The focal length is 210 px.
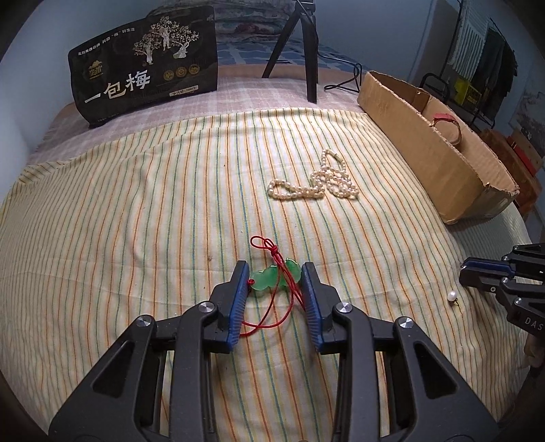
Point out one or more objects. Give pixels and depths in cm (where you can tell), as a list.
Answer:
- green jade pendant (275, 277): 12.0 cm
- loose pearl necklace (315, 185)
- black snack bag (145, 82): 22.0 cm
- clothes rack (484, 61)

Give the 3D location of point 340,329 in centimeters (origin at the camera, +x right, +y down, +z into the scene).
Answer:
(2.6, 4.5, 7.0)

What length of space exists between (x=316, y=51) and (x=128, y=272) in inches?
14.28

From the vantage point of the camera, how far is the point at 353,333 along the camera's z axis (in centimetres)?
6.3

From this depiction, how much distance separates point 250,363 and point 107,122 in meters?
0.351

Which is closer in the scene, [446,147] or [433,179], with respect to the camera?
[446,147]

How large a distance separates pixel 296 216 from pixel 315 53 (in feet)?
0.902

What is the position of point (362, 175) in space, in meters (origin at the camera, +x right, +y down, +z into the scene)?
(0.084, -0.037, 0.185)

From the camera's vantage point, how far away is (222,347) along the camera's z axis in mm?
65

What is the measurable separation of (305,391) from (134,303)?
113mm

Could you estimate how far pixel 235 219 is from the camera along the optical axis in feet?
0.477

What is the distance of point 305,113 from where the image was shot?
9.28 inches

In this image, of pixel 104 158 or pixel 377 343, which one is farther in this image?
pixel 104 158

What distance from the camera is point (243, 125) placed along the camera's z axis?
21.1 centimetres

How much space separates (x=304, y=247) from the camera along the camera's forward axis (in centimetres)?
13.6

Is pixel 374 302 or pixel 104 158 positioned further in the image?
pixel 104 158

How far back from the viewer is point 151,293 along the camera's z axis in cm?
10.7

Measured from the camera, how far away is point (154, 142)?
189 mm
